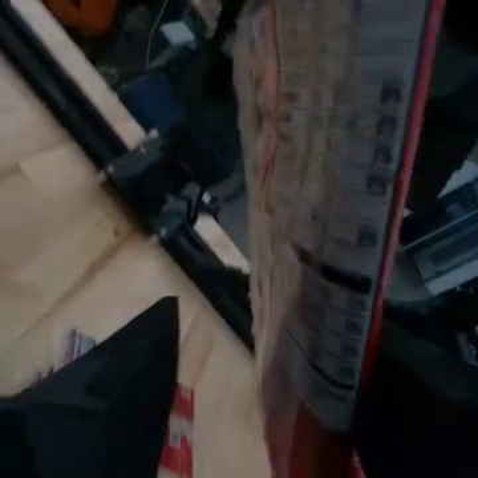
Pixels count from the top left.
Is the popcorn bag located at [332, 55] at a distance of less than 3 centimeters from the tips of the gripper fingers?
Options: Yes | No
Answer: No
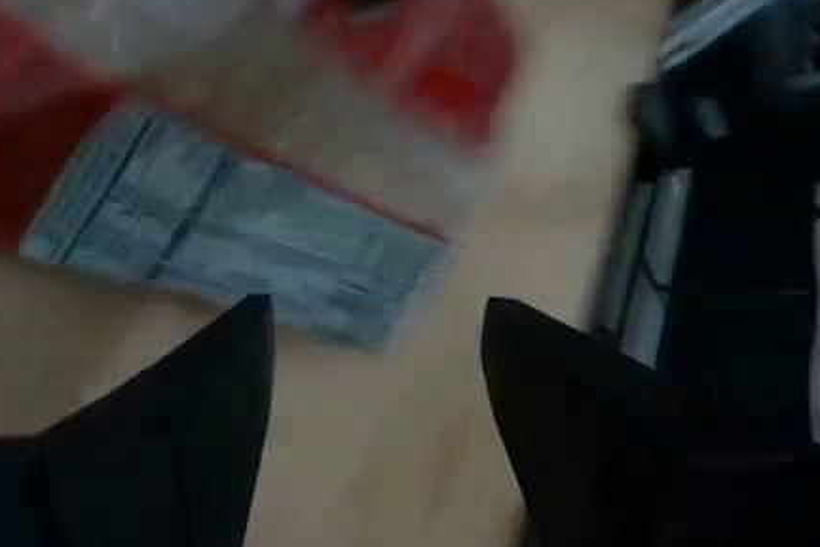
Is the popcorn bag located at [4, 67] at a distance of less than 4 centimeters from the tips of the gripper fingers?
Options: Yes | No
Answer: No
